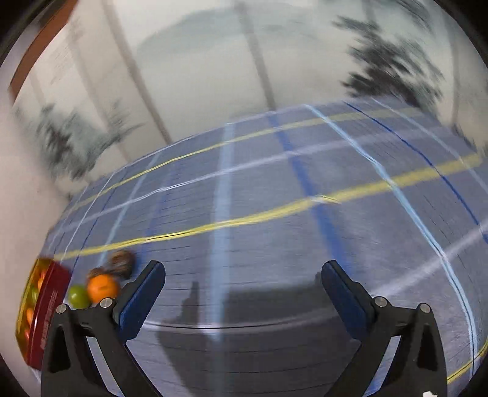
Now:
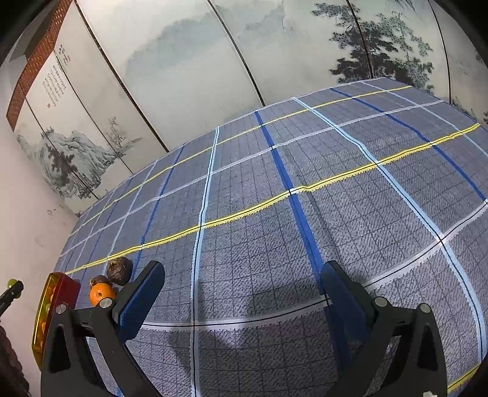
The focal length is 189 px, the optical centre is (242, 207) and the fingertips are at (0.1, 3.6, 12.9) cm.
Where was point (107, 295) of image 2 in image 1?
[109, 290]
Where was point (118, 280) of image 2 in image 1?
[122, 273]
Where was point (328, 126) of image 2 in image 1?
[342, 138]
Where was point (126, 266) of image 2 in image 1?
[131, 259]
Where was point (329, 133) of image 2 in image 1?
[343, 146]
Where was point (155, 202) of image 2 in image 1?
[161, 193]
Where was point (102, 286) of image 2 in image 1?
[104, 280]
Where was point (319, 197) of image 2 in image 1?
[337, 208]
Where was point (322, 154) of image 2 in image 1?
[339, 166]
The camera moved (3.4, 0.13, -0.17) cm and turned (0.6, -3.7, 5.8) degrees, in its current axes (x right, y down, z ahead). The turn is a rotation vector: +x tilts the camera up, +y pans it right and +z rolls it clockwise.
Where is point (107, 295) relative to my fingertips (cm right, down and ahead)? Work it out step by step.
In image 1: (109, 290)
Lens distortion: too large to triangulate
Estimated depth ≈ 16.8 cm
Right of the camera ≈ -16.6 cm
Down from the camera ≈ 10.7 cm
Offset = (right, down, depth) − fingertips = (-16.6, 10.7, 16.8) − (0.1, 3.6, 12.9) = (-16.7, 7.1, 3.9) cm
Is that point where the fingertips would close? no
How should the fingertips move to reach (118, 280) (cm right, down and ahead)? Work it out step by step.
In image 1: (122, 273)
Lens distortion: too large to triangulate
Estimated depth ≈ 19.0 cm
Right of the camera ≈ -16.0 cm
Down from the camera ≈ 9.4 cm
Offset = (right, down, depth) − fingertips = (-16.0, 9.4, 19.0) − (0.1, 3.6, 12.9) = (-16.1, 5.8, 6.1) cm
Is that point where the fingertips would close? no
